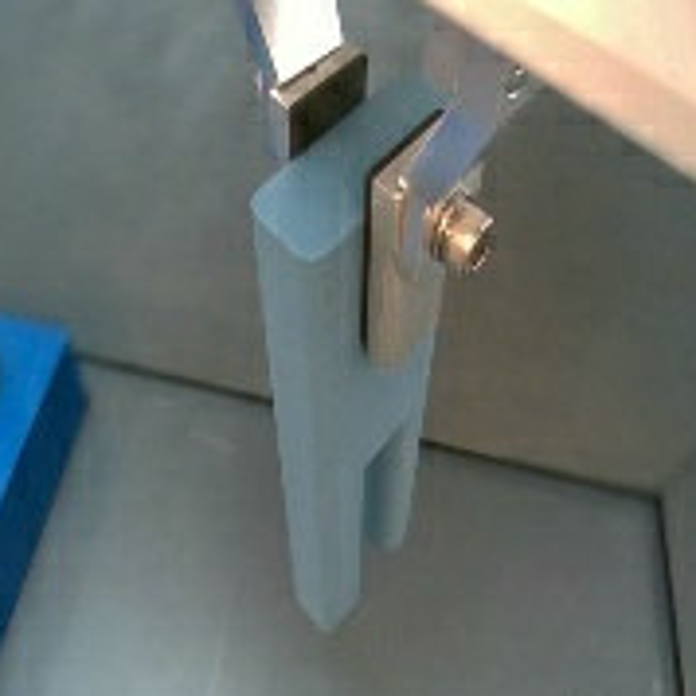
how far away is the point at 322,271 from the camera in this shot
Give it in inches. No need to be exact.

about 5 inches

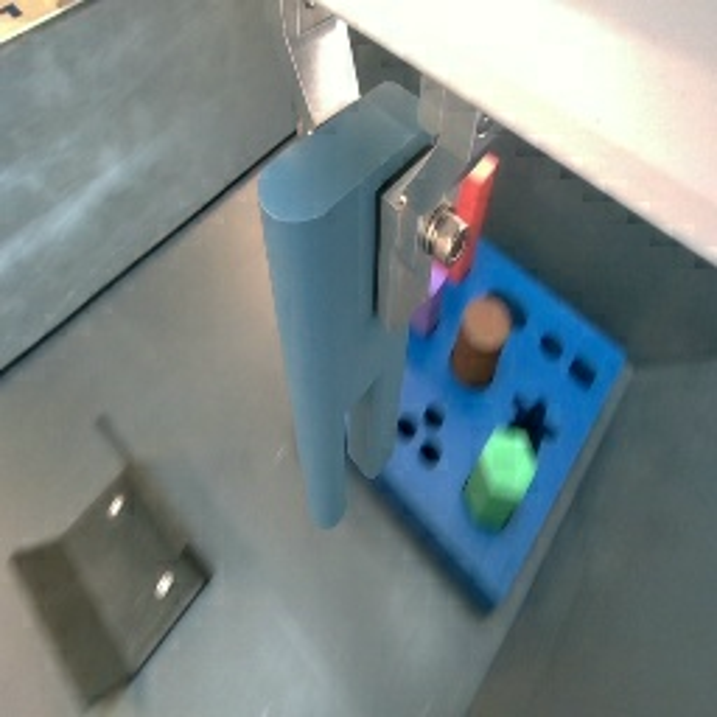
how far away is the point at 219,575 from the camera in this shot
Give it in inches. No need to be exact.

about 15 inches

